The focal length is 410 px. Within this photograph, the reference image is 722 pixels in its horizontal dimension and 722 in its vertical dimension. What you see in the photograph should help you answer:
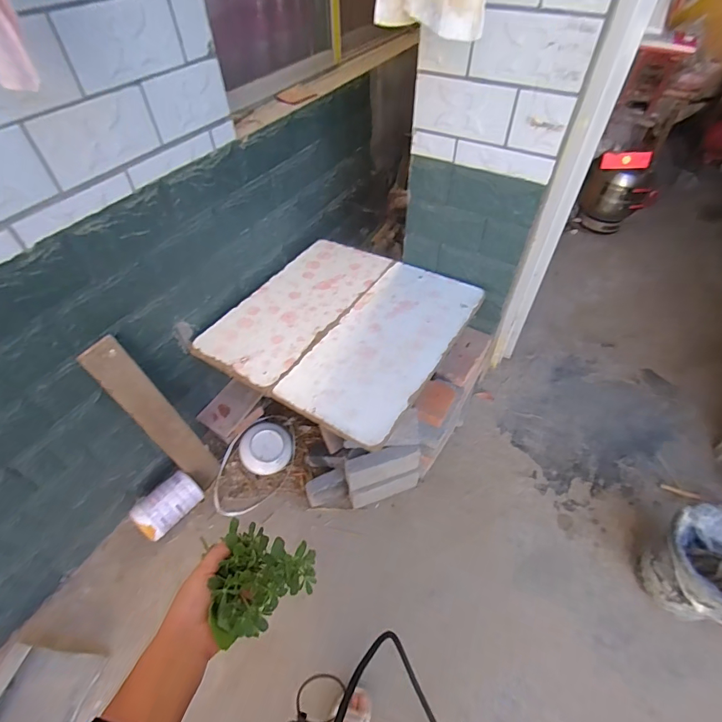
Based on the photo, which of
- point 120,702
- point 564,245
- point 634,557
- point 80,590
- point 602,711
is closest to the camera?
point 120,702

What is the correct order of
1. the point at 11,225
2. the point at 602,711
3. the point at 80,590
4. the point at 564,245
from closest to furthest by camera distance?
the point at 11,225
the point at 602,711
the point at 80,590
the point at 564,245

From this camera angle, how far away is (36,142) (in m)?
0.742

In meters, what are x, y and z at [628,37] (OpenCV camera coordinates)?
(0.603, -0.729, 0.914)

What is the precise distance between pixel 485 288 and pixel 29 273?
3.929 feet

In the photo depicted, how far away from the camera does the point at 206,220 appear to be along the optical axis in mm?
1134

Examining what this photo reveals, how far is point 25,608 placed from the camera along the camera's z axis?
3.602 ft

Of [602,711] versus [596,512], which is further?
[596,512]

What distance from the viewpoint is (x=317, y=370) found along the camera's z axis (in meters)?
1.128

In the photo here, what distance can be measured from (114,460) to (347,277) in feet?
2.972

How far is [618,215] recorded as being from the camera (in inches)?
89.59

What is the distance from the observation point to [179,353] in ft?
4.004

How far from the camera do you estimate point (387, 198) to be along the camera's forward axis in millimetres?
2011

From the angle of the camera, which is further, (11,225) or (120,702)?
(11,225)

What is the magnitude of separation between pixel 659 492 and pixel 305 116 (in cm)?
174.4

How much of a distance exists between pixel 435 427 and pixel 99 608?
1116 mm

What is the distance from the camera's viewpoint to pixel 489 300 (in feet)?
4.471

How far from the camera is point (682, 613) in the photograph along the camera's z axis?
3.740ft

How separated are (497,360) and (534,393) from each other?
198 mm

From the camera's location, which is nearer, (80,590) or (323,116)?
(80,590)

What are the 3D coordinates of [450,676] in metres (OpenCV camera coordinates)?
(0.246, 0.867, 1.117)

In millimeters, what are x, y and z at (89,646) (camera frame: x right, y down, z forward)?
(-766, 805, 1144)

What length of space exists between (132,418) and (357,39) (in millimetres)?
1671
